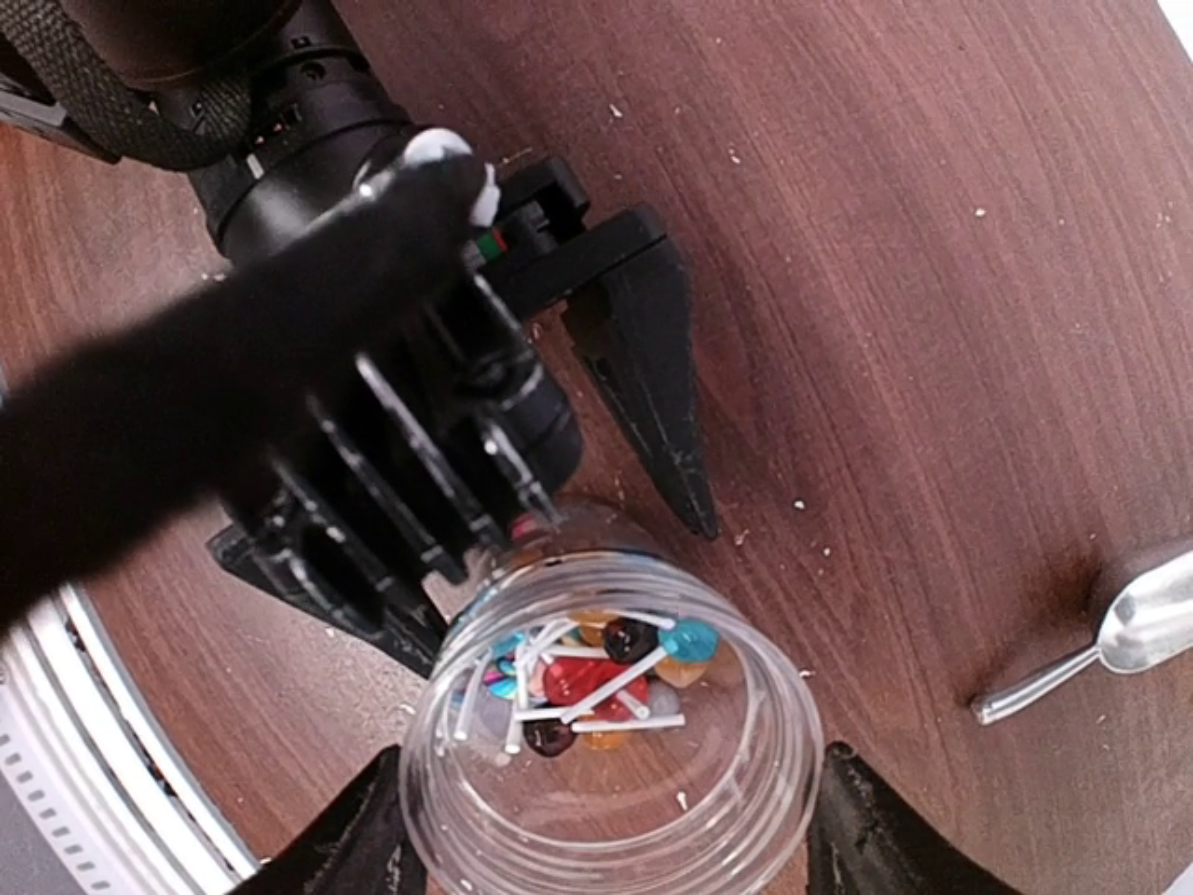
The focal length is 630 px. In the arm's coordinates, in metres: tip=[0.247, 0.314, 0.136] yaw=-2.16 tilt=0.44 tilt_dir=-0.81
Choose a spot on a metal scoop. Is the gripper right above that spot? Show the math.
Metal scoop: pixel (1141, 601)
Spot straight below the gripper: (593, 679)
Offset right in the image ≈ 0.260 m
Offset up in the image ≈ -0.022 m (as if seen from straight overhead; perspective puts the point's pixel above the landing spot)
Image right, in the arm's axes = (cos(yaw), sin(yaw)) = (cos(-2.16), sin(-2.16)) = (-0.556, -0.831)
Image up, in the arm's axes = (-sin(yaw), cos(yaw)) = (0.831, -0.556)
Move = offset right * image right + offset up * image up = 0.260 * (-0.556, -0.831) + (-0.022) * (0.831, -0.556) = (-0.163, -0.204) m
Target = tip + move = (0.247, 0.314) + (-0.163, -0.204) = (0.084, 0.110) m
Distance to move = sqrt((-0.163)^2 + (-0.204)^2) = 0.261 m
Lined up (within 0.02 m)? 0.261 >= 0.02, so no
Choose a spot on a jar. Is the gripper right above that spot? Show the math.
Jar: pixel (668, 784)
Spot straight below the gripper: (593, 679)
Offset right in the image ≈ 0.032 m
Offset up in the image ≈ -0.071 m
Image right, in the arm's axes = (cos(yaw), sin(yaw)) = (cos(-2.16), sin(-2.16)) = (-0.556, -0.831)
Image up, in the arm's axes = (-sin(yaw), cos(yaw)) = (0.831, -0.556)
Move = offset right * image right + offset up * image up = 0.032 * (-0.556, -0.831) + (-0.071) * (0.831, -0.556) = (-0.077, 0.013) m
Target = tip + move = (0.247, 0.314) + (-0.077, 0.013) = (0.170, 0.327) m
Distance to move = sqrt((-0.077)^2 + 0.013^2) = 0.078 m
Lined up (within 0.02 m)? 0.078 >= 0.02, so no
